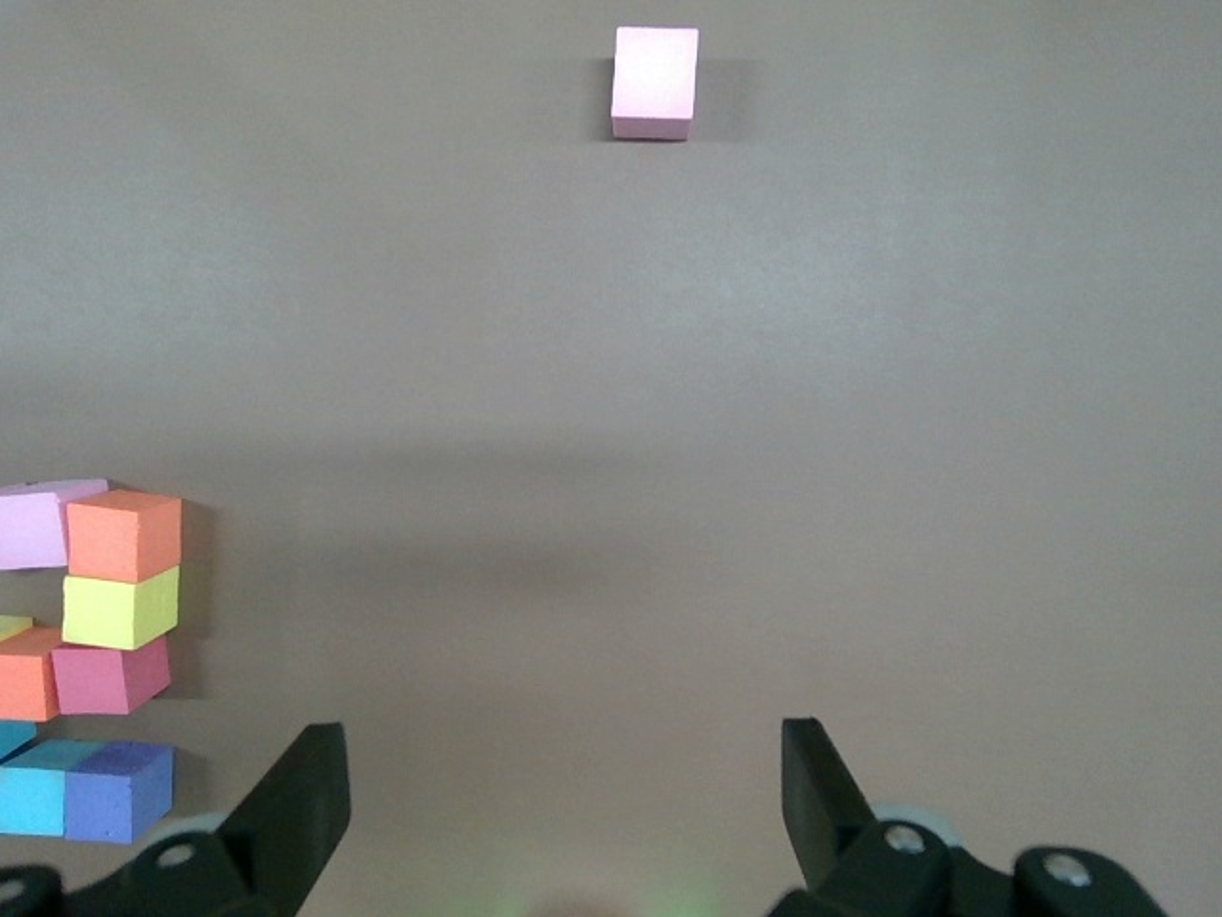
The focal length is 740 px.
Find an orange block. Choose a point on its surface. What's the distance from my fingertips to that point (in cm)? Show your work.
Where the fingertips would meet: pixel (566, 730), depth: about 16.4 cm
Orange block: pixel (125, 533), depth: about 60.0 cm
Ahead = object depth - fingertip depth = 60.0 - 16.4 = 43.6 cm
Right of the fingertips: about -39.1 cm
Down from the fingertips: about 0.0 cm
Distance = sqrt(ahead^2 + right^2 + down^2) = sqrt(43.6^2 + (-39.1)^2 + 0.0^2) = 58.6 cm
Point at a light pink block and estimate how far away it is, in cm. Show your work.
Pixel: (655, 58)
Edges: (613, 81), (693, 86)
Size in pixels = sqrt((693 - 613)^2 + (86 - 81)^2) = 80 px
True size: about 5.8 cm
Depth = focal length * true size / size in pixels = 740 * 5.8 / 80 = 53.6 cm
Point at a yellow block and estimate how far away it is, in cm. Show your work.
Pixel: (121, 616)
Edges: (121, 583), (121, 648)
Size in pixels = 648 - 583 = 65 px
True size: about 5.6 cm
Depth = focal length * true size / size in pixels = 740 * 5.6 / 65 = 63.8 cm
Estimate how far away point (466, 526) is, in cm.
65.2
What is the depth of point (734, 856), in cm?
68.9
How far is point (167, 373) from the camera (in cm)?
64.4
